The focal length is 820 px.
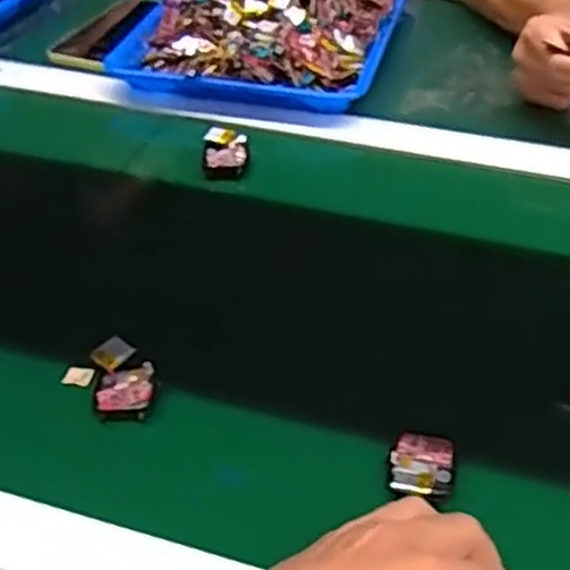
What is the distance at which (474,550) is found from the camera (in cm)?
35.7

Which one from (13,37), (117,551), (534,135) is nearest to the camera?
(117,551)

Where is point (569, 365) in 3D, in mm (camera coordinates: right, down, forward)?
(395, 111, 1108)

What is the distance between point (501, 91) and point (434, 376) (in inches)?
24.39

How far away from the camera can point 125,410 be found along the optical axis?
1.588 ft

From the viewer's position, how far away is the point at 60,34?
0.88 meters

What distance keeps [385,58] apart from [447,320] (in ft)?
1.78

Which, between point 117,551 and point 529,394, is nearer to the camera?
point 117,551

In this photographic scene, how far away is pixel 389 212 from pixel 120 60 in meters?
0.29

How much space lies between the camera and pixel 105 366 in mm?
502

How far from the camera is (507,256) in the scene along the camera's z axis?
1.17 m

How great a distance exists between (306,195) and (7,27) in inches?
14.36

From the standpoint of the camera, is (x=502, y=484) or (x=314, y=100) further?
(x=314, y=100)

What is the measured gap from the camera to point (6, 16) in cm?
83.5

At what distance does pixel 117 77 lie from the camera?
30.09 inches

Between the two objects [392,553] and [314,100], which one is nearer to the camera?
[392,553]

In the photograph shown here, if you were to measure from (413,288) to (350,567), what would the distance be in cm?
93.5

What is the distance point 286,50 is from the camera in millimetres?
734

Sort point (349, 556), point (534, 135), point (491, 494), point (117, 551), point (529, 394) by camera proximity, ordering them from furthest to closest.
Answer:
point (529, 394) → point (534, 135) → point (117, 551) → point (491, 494) → point (349, 556)

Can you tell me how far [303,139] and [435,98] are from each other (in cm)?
13.0

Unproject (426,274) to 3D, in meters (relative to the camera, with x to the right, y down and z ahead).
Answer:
(0.214, -0.015, 1.225)

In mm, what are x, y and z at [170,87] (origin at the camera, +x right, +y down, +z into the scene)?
(-100, -173, 736)

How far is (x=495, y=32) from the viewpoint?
0.84 metres
